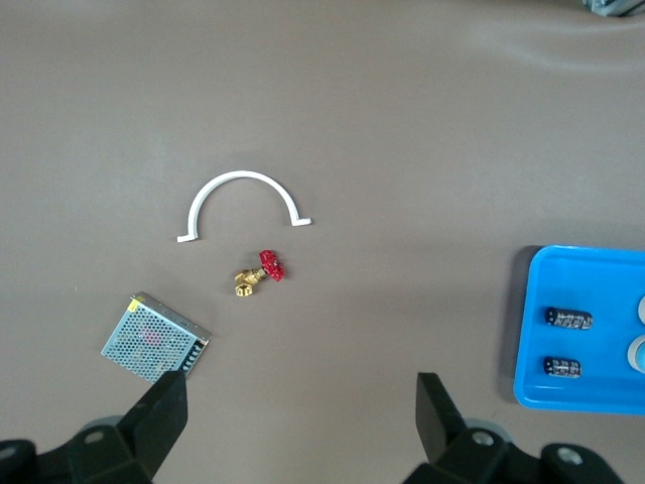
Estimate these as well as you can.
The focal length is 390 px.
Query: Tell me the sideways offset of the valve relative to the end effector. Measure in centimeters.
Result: 6.7 cm to the left
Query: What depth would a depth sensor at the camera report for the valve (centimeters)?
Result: Approx. 56.7 cm
